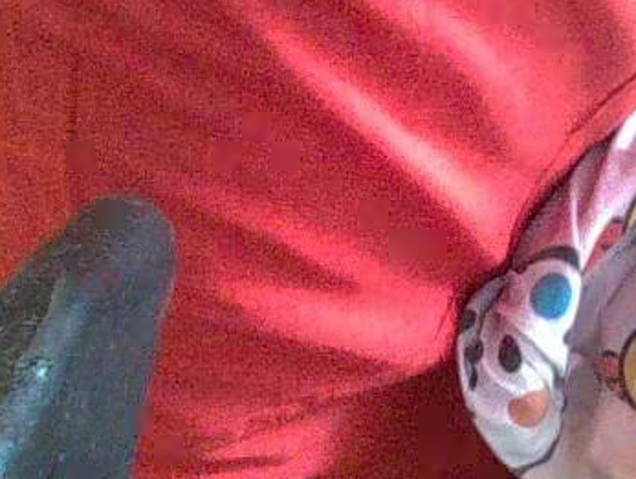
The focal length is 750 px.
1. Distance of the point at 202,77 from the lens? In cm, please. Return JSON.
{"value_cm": 17.6}
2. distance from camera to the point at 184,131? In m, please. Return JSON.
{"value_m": 0.189}
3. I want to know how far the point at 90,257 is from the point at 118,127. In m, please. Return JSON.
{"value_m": 0.113}
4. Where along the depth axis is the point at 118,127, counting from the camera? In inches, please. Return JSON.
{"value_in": 7.3}
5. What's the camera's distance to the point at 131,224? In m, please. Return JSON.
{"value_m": 0.091}
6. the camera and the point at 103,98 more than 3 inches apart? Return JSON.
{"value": true}
